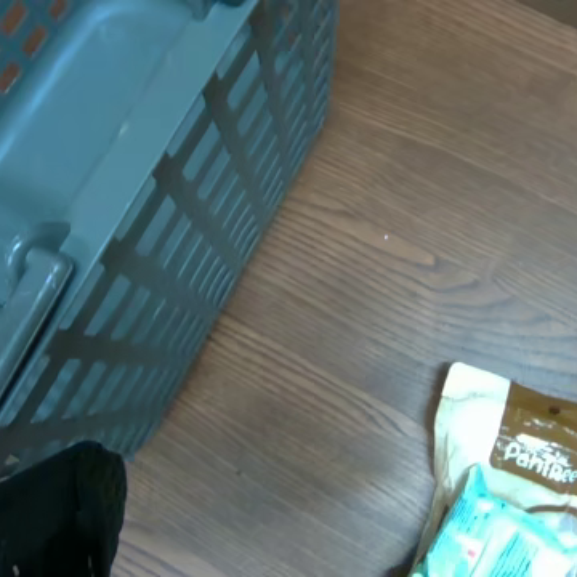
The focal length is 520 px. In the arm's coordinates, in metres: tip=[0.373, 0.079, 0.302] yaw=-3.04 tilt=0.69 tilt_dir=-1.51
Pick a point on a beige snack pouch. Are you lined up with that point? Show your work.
Beige snack pouch: at (552, 447)
Going straight down, the gripper lands at: (352, 427)
Error right in the image ≈ 0.136 m
Error up in the image ≈ -0.012 m
Image right, in the arm's axes = (cos(yaw), sin(yaw)) = (cos(-3.04), sin(-3.04)) = (-0.995, -0.101)
Image up, in the arm's axes = (-sin(yaw), cos(yaw)) = (0.101, -0.995)
Move = error right × image right + error up × image up = 0.136 × (-0.995, -0.101) + (-0.012) × (0.101, -0.995) = (-0.137, -0.002) m
New position = tip + move = (0.373, 0.079) + (-0.137, -0.002) = (0.236, 0.077) m
Distance to move = √((-0.137)² + (-0.002)²) = 0.137 m
Lined up (within 0.02 m)? 0.137 ≥ 0.02, so no
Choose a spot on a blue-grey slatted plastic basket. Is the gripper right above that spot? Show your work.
Blue-grey slatted plastic basket: at (85, 130)
Going straight down, the gripper lands at: (352, 427)
Error right in the image ≈ -0.223 m
Error up in the image ≈ 0.236 m
Image right, in the arm's axes = (cos(yaw), sin(yaw)) = (cos(-3.04), sin(-3.04)) = (-0.995, -0.101)
Image up, in the arm's axes = (-sin(yaw), cos(yaw)) = (0.101, -0.995)
Move = error right × image right + error up × image up = -0.223 × (-0.995, -0.101) + 0.236 × (0.101, -0.995) = (0.246, -0.212) m
New position = tip + move = (0.373, 0.079) + (0.246, -0.212) = (0.619, -0.133) m
Distance to move = √(0.246² + (-0.212)²) = 0.325 m
Lined up (within 0.02 m)? 0.325 ≥ 0.02, so no
